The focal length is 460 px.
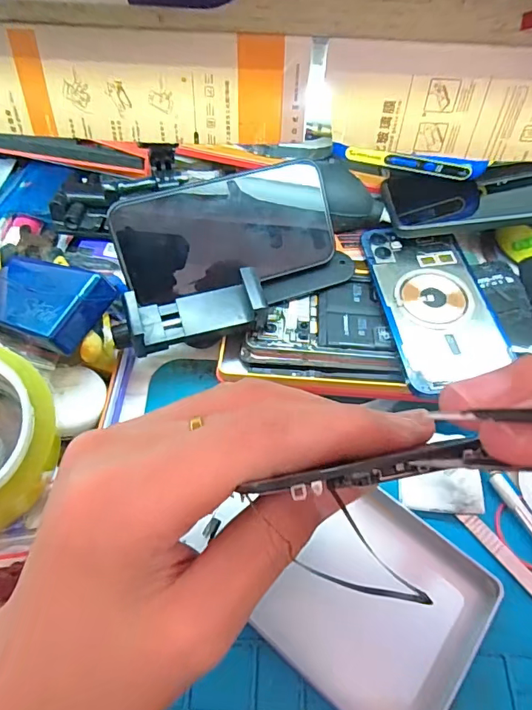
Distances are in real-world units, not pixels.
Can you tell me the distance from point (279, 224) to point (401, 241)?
96 mm

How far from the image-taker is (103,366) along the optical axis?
302 millimetres

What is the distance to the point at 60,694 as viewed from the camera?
0.419ft

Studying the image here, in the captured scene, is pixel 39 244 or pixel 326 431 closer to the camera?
pixel 326 431

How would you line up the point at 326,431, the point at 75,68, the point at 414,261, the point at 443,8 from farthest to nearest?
the point at 414,261
the point at 75,68
the point at 443,8
the point at 326,431

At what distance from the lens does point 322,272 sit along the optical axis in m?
0.337

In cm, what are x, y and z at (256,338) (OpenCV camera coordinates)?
(-0.6, -1.1, 30.7)

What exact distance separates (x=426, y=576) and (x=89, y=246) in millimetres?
324

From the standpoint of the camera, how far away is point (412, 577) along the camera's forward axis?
0.255 metres

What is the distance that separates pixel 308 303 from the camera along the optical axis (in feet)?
1.077

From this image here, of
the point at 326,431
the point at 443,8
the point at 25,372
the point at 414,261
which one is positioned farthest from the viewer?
the point at 414,261

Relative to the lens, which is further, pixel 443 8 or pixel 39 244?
pixel 39 244

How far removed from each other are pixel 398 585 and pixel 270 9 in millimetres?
277

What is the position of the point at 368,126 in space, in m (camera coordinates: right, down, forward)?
(0.047, -0.104, 0.212)

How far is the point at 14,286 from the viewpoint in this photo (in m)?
0.315

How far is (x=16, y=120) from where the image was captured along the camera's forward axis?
215 millimetres

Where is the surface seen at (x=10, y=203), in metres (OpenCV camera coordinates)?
(-0.208, -0.123, 0.378)

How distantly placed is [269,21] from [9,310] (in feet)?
0.791

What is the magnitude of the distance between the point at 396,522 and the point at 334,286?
0.163 meters

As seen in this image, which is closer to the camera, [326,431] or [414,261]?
[326,431]

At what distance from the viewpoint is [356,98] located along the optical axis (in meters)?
0.203

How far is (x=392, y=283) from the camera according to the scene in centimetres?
32.2

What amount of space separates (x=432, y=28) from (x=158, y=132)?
123 mm
